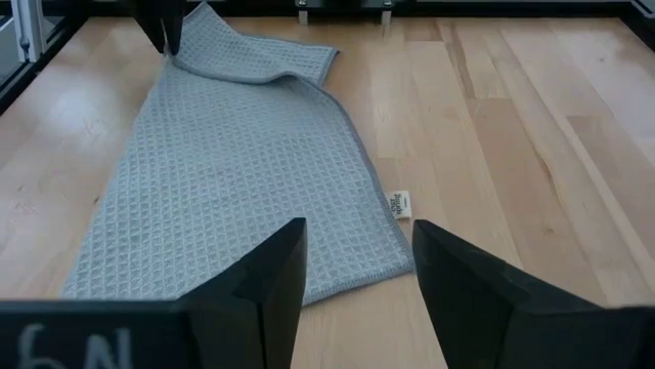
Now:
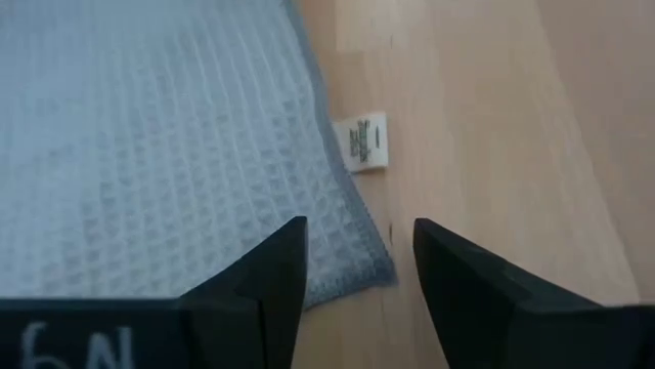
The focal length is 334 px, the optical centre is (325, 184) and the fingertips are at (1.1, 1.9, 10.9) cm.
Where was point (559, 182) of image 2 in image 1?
[494, 232]
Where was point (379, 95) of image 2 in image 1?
[404, 182]
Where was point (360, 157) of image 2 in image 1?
[397, 212]
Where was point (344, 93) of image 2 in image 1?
[386, 179]
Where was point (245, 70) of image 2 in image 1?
[332, 162]
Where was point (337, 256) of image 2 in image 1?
[390, 258]
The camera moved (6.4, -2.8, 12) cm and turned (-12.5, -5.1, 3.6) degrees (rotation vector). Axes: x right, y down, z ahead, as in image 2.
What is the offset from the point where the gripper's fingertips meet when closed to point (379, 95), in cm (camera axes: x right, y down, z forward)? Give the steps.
Match in image 1: (404, 182)
Lens distortion: small
Without the rotation = (404, 182) rotated by (12.5, 5.1, -3.6) degrees = (436, 101)
Shift in x = 436 - 379 = 57 px
Pixels from centre = 436 - 325 = 111 px
Depth = (focal length * move right - pixels from centre * move ahead) / shift = (334 * 6.4 - 111 * 12) / 57 = (2137.6 - 1332) / 57 = 805.6 / 57 = 14.1 cm
Right of the camera = (x - centre x) * depth / focal length = (379 - 325) * 14.1 / 334 = 2.3 cm
Down from the camera = (y - centre y) * depth / focal length = (95 - 184) * 14.1 / 334 = -3.8 cm
From the fingertips = (right, down, depth) - fingertips = (2.3, -3.8, 14.1) - (1.1, 1.9, 10.9) = (1.2, -5.7, 3.2) cm
Would the fingertips close on that exact spot? no
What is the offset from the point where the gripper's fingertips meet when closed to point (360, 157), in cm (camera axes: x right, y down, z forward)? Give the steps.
Match in image 1: (397, 212)
Lens distortion: small
Without the rotation = (397, 212) rotated by (12.5, 5.1, -3.6) degrees = (429, 133)
Shift in x = 429 - 360 = 69 px
Pixels from centre = 429 - 325 = 104 px
Depth = (focal length * move right - pixels from centre * move ahead) / shift = (334 * 6.4 - 104 * 12) / 69 = (2137.6 - 1248) / 69 = 889.6 / 69 = 12.9 cm
Right of the camera = (x - centre x) * depth / focal length = (360 - 325) * 12.9 / 334 = 1.4 cm
Down from the camera = (y - centre y) * depth / focal length = (157 - 184) * 12.9 / 334 = -1.0 cm
From the fingertips = (right, down, depth) - fingertips = (1.4, -1.0, 12.9) - (1.1, 1.9, 10.9) = (0.3, -2.9, 2.0) cm
Would the fingertips close on that exact spot? no
